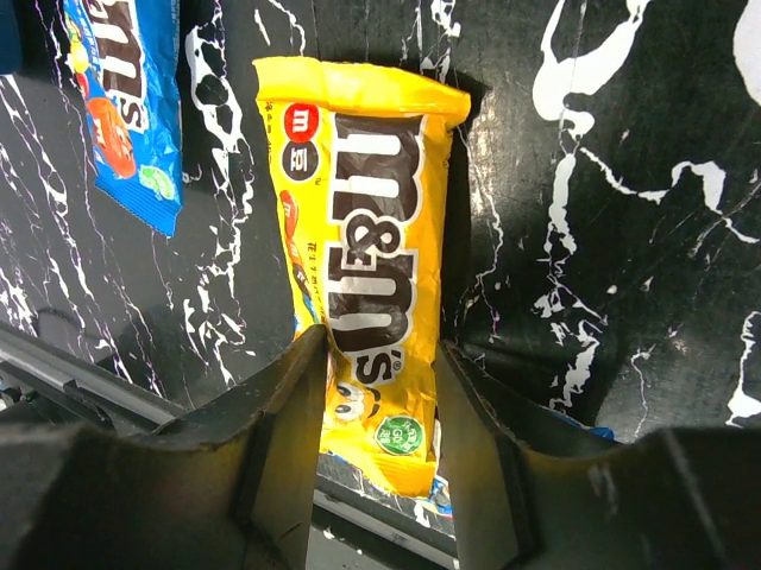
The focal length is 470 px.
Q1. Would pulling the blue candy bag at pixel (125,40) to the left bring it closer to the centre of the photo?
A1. No.

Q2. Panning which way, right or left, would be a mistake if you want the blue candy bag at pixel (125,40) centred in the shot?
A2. Right.

